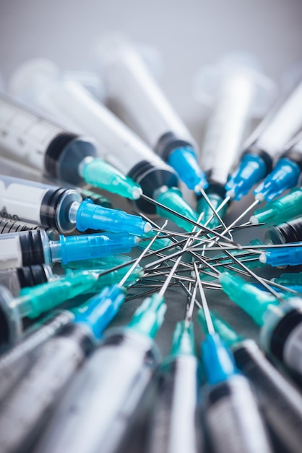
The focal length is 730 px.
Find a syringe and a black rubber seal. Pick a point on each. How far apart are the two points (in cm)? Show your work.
Syringe: at (103, 130), depth ~ 21.3 cm
Black rubber seal: at (152, 181), depth ~ 19.5 cm
Difference across the image ~ 2.1 cm
Depth difference = 21.3 - 19.5 = 1.8 cm
Total distance = sqrt(difference across the image**2 + depth difference**2) = sqrt(2.1**2 + 1.8**2) = 2.8 cm
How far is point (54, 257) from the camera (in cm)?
17.6
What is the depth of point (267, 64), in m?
0.255
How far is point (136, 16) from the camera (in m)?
0.272
